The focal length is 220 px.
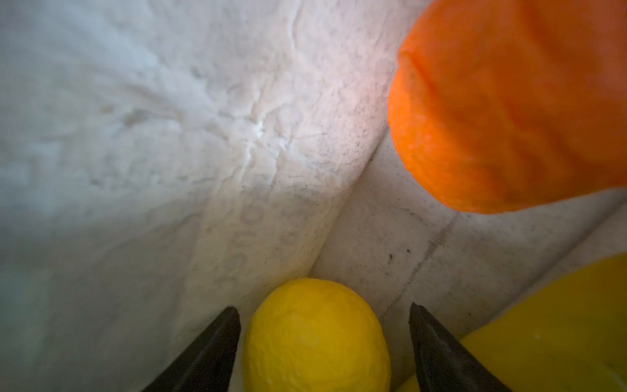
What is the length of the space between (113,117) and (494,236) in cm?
12.7

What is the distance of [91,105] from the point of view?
4.1cm

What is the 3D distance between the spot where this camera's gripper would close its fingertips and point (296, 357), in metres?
0.020

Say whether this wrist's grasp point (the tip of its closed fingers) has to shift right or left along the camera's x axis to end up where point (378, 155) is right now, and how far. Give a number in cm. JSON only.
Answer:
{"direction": "right", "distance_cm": 2.8}

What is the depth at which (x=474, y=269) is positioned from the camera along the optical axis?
3.74 inches

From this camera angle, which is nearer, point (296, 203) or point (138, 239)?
point (138, 239)

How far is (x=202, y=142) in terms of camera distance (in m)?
0.055

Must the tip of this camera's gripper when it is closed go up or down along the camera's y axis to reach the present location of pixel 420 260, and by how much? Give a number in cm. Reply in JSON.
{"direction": "up", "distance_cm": 2.2}

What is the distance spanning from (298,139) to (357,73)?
0.092 feet

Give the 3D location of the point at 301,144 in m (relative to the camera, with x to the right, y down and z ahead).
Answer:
(-0.007, -0.015, 0.073)

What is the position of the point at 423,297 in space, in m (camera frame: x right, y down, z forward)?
(0.047, 0.045, 0.101)

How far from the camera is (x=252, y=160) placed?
2.61 inches

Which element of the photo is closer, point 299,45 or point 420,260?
point 299,45

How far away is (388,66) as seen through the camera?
79 millimetres

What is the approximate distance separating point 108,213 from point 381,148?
0.312ft

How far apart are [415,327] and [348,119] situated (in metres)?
0.081

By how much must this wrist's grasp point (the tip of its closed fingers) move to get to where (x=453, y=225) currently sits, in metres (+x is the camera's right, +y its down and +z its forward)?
(0.058, -0.037, 0.002)

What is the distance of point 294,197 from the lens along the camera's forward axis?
86 millimetres

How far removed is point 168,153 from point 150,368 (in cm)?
5.8

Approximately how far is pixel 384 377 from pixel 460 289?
48 millimetres

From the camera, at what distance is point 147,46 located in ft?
0.137

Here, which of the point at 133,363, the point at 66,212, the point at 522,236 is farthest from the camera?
the point at 522,236

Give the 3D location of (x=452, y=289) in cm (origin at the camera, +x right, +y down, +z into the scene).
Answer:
(5.8, 4.0, 9.8)

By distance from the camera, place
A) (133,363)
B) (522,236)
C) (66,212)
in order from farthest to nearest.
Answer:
(522,236)
(133,363)
(66,212)

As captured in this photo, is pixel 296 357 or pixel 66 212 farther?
pixel 296 357

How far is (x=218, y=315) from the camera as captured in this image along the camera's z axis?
88 millimetres

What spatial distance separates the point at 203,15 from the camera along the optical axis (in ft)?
0.146
